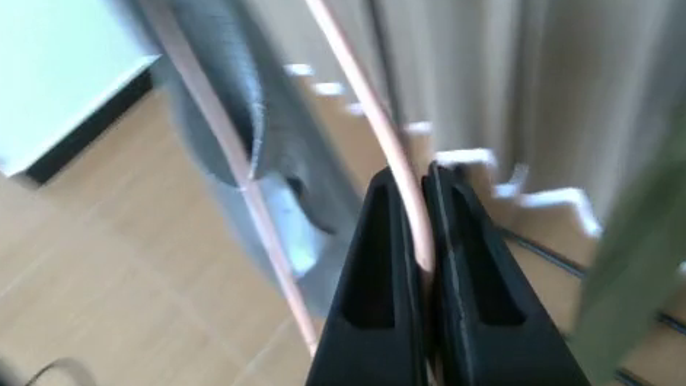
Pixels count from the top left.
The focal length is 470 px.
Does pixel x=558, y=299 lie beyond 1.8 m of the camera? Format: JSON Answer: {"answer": false}
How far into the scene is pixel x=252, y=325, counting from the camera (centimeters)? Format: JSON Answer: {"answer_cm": 132.1}
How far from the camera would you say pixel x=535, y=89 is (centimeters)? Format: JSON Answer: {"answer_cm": 92.2}
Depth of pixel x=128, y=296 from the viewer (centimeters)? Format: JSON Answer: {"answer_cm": 149.6}
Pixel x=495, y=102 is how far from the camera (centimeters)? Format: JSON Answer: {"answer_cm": 100.4}
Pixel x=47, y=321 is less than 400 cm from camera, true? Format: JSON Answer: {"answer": true}
